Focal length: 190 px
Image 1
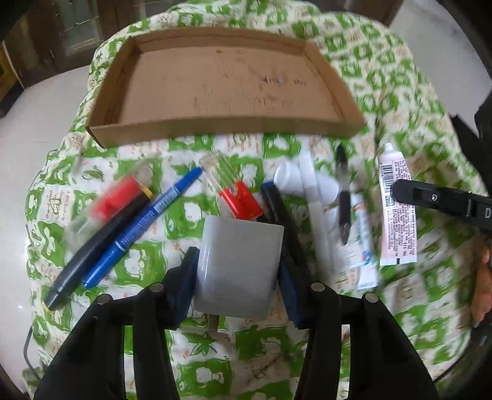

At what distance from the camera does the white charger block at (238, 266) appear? approx. 103 mm
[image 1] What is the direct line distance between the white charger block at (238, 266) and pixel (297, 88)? approx. 255 mm
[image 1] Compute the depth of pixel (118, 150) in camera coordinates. approx. 173 mm
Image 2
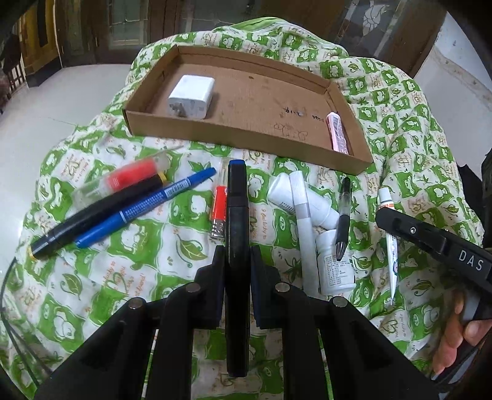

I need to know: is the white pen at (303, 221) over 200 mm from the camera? no
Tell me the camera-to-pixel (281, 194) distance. approx. 166 mm
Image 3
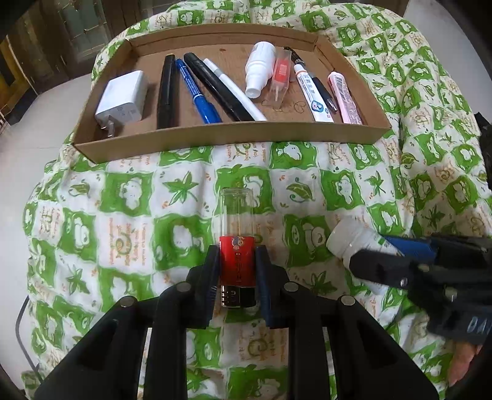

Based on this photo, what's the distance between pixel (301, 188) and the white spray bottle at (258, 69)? approx. 123 mm
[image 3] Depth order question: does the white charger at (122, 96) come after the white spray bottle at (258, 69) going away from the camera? no
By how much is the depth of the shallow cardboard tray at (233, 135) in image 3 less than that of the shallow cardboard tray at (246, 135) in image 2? 38 mm
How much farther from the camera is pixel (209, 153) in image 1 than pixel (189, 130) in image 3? 63 mm
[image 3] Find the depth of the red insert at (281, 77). approx. 156 mm
